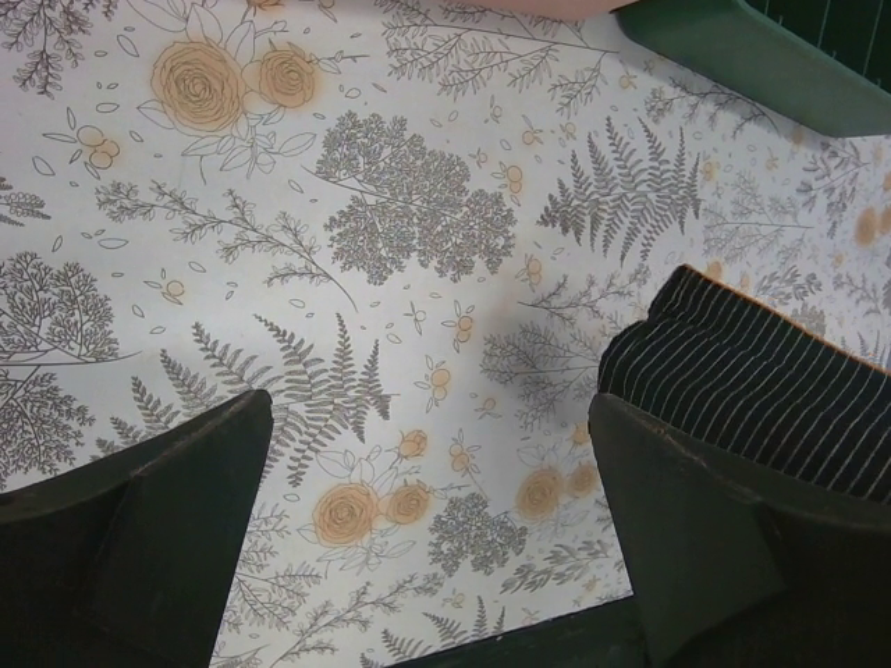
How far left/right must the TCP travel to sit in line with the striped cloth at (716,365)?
Right 12.4 centimeters.
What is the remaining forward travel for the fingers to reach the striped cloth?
Around 6.2 centimeters.
